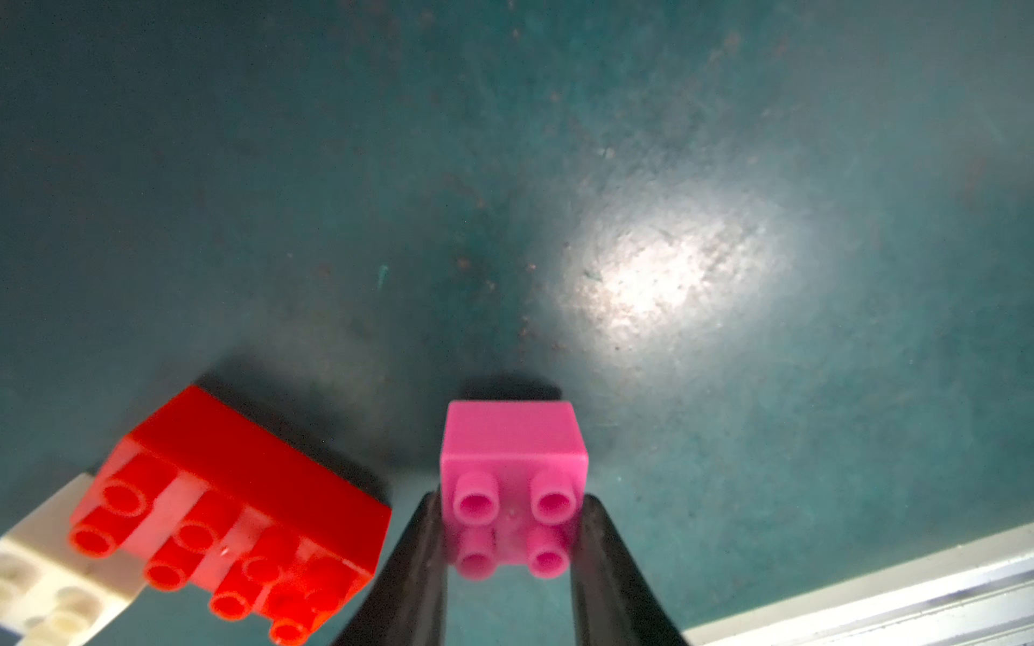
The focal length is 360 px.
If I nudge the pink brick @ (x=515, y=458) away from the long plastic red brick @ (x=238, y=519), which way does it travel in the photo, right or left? right
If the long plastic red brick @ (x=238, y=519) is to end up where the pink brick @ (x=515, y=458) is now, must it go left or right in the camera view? right
